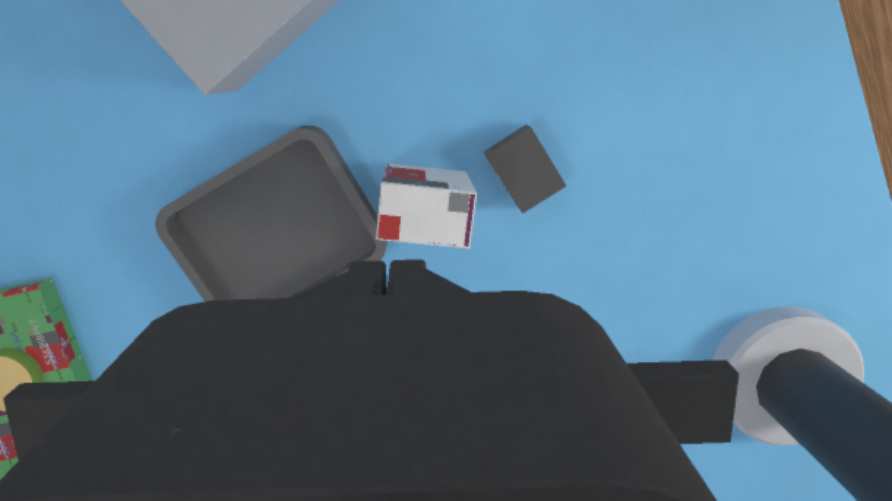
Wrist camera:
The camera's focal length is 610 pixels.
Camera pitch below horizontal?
roughly 73°
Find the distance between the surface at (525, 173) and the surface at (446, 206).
roughly 7.1cm
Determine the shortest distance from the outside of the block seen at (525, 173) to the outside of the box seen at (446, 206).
roughly 1.5cm
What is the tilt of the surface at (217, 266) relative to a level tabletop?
roughly 1°
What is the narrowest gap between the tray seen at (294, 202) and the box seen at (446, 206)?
roughly 0.4cm
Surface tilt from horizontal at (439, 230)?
roughly 0°
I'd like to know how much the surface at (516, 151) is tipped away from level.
roughly 0°
